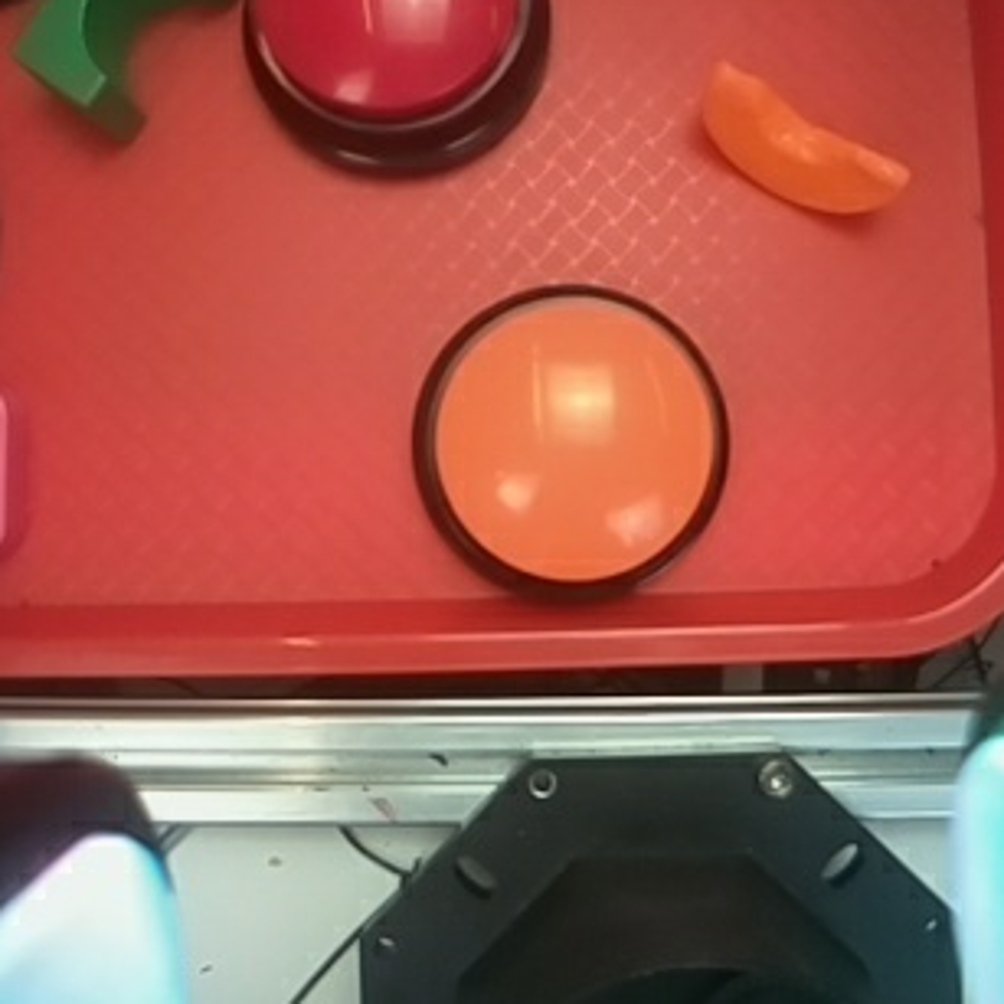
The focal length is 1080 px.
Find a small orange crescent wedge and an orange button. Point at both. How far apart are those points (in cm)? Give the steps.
Small orange crescent wedge: at (806, 145), depth ≈ 30.0 cm
Orange button: at (573, 436), depth ≈ 28.0 cm
Gap across the image ≈ 10.4 cm
Depth gap = 30.0 - 28.0 = 2.0 cm
Total distance = sqrt(gap across the image^2 + depth gap^2) = sqrt(10.4^2 + 2.0^2) = 10.6 cm
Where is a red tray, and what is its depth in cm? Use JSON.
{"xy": [884, 462], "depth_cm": 31.7}
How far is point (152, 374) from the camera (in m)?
0.314
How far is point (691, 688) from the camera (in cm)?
31.2
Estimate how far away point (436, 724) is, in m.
0.302
